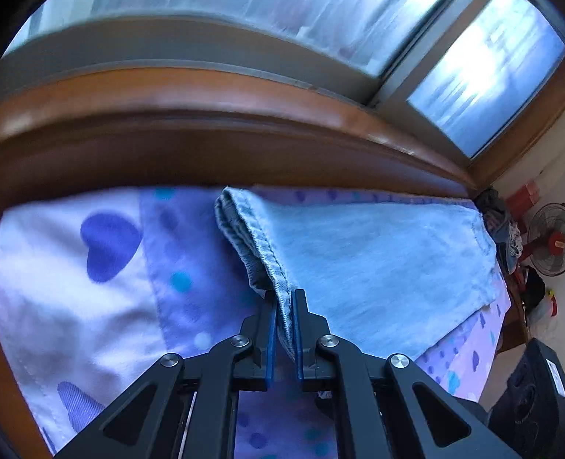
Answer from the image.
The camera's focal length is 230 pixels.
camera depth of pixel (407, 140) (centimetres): 32
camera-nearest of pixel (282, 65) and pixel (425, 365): pixel (425, 365)
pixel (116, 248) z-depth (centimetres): 10
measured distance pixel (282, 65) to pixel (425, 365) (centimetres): 37
